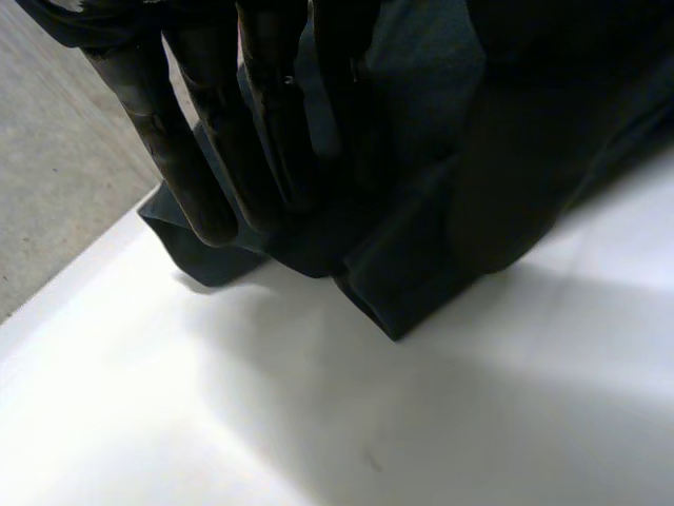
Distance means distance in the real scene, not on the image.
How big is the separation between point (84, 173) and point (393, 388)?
52.3 centimetres

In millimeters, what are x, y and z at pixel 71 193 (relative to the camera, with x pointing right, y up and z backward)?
(-319, 75, -490)

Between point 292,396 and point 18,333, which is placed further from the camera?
point 18,333

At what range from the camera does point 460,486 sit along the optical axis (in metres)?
0.083

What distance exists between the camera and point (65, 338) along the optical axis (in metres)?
0.281

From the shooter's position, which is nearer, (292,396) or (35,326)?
(292,396)

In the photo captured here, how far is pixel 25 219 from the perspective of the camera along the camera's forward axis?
463 millimetres

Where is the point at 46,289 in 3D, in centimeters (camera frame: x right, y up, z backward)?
(-31.6, -3.6, -44.5)

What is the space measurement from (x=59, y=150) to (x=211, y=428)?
1.584 feet

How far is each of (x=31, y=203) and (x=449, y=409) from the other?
1.754 feet

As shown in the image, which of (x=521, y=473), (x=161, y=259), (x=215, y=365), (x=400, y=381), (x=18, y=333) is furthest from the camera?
(x=18, y=333)

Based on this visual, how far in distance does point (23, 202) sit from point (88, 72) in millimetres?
173

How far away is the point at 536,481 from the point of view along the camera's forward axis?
77 mm

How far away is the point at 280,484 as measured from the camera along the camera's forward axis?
10.3cm

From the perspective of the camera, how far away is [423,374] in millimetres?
108

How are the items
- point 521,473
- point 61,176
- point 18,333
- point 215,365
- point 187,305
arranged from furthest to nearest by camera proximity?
1. point 61,176
2. point 18,333
3. point 187,305
4. point 215,365
5. point 521,473

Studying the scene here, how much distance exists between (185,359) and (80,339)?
136mm

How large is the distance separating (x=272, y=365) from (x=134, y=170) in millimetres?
484

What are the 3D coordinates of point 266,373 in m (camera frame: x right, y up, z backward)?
(-0.024, -0.039, -0.138)

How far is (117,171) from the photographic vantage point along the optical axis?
1.708 ft

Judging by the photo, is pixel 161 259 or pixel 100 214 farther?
pixel 100 214

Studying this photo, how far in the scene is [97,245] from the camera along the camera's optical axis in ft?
1.568

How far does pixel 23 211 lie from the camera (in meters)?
0.462
